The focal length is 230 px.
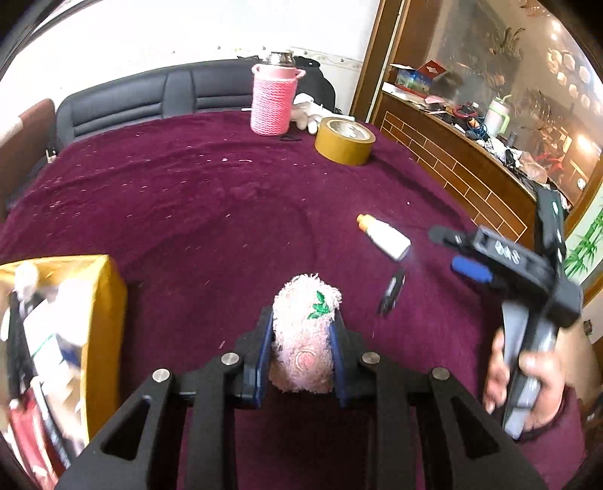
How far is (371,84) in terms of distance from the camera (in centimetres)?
121.8

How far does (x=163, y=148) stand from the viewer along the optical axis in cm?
32.7

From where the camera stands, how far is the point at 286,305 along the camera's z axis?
115 millimetres

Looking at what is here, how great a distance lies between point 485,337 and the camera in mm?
197

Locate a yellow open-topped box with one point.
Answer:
[102, 302]

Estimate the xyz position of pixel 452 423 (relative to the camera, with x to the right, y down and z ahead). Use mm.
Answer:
(42, 47, 41)

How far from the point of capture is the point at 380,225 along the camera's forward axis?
250 millimetres

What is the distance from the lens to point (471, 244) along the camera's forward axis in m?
0.156

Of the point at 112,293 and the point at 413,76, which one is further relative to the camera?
the point at 413,76

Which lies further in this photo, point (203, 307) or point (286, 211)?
point (286, 211)

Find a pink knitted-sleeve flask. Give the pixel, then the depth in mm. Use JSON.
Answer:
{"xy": [271, 100], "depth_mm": 350}

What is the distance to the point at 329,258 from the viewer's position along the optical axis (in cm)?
23.4

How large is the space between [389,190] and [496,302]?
246 millimetres

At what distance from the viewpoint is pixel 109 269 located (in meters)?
0.137

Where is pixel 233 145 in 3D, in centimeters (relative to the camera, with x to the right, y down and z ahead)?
(-11.6, -18.8, 36.0)

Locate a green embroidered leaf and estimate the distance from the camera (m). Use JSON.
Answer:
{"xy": [321, 308], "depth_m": 0.114}

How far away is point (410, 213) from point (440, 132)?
794 mm

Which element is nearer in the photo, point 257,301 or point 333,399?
point 333,399

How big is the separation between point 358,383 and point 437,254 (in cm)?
26.8

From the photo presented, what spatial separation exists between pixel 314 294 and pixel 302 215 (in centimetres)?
16.2
